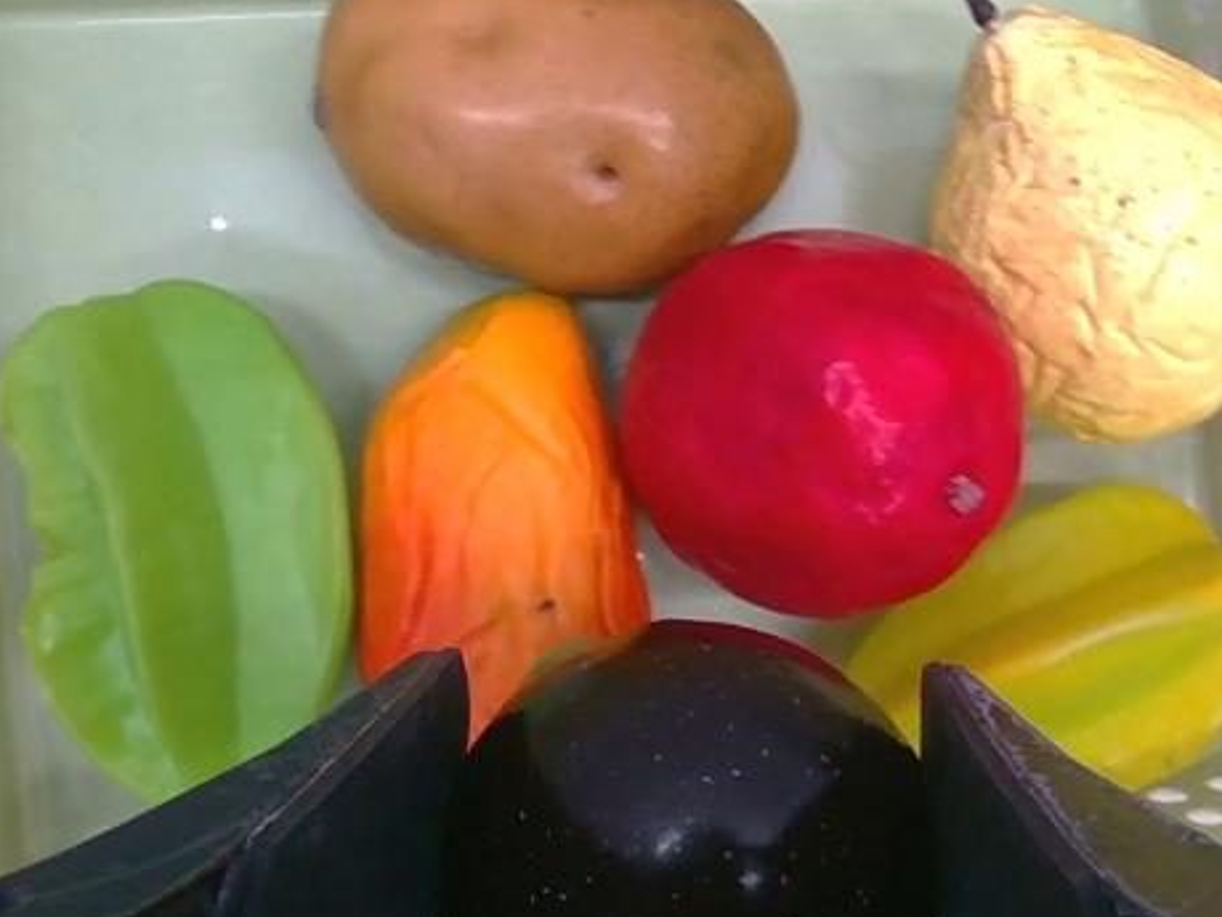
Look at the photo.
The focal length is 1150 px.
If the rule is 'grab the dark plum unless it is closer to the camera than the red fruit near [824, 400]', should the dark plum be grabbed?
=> No
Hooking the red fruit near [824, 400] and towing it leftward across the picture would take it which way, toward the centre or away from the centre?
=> Toward the centre
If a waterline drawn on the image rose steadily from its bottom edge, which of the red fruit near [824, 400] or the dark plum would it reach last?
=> The red fruit
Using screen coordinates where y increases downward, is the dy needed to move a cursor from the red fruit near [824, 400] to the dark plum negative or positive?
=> Positive
